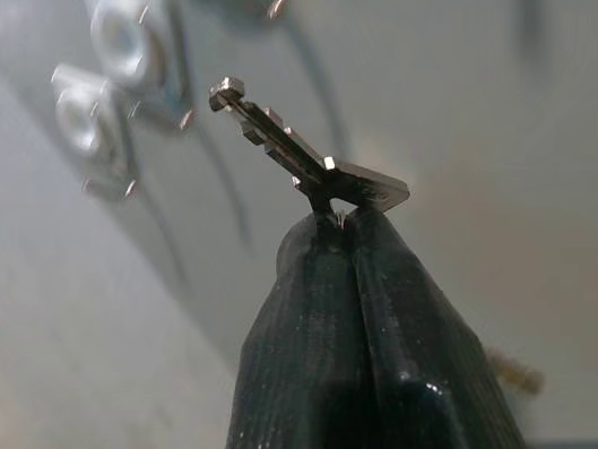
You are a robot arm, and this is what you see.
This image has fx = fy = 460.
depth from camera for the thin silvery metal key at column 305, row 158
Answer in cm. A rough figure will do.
About 9cm from the camera.
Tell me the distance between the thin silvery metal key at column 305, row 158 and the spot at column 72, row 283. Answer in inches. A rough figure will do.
Around 11in.
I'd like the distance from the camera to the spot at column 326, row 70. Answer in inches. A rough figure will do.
Maybe 5in.
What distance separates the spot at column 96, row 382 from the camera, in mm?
Around 386mm.
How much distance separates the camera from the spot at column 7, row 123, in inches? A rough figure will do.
10in or so.
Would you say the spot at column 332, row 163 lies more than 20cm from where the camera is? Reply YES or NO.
NO
